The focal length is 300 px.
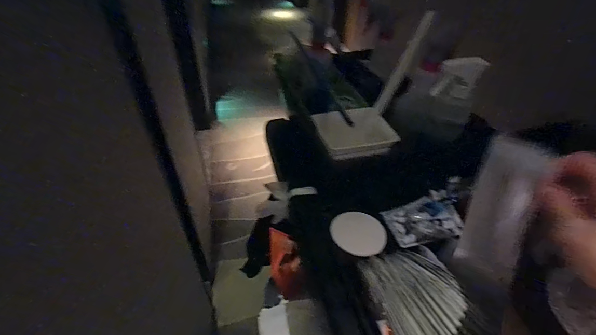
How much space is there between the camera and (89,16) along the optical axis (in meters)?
0.438

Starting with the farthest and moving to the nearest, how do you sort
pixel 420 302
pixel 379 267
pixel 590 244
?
pixel 379 267
pixel 420 302
pixel 590 244

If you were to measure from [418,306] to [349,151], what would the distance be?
0.230m

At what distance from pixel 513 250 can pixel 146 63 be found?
0.630m

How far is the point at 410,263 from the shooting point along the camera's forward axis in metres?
0.388

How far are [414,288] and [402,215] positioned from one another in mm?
173

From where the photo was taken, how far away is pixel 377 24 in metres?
0.634

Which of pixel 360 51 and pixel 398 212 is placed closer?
pixel 398 212

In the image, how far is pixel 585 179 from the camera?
0.249 meters

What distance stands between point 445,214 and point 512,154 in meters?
0.226

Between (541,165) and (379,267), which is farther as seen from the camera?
(379,267)

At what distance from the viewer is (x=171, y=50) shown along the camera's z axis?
23.93 inches

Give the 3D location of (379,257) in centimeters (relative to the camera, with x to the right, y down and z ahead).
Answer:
(10.8, 12.0, 39.9)

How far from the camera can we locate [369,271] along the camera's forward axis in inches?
15.15

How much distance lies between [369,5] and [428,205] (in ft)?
1.361

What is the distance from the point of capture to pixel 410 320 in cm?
33.9

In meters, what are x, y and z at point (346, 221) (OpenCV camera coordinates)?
(0.078, 0.088, 0.489)

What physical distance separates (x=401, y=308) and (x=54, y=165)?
0.405 metres

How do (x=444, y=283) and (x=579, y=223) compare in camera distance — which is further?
(x=444, y=283)

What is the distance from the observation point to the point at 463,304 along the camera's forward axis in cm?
34.8

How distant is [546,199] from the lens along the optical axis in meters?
0.274

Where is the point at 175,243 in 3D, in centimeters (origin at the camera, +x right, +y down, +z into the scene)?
(-25.8, 16.0, 63.1)

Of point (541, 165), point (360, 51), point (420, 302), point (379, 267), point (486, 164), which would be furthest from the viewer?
point (360, 51)
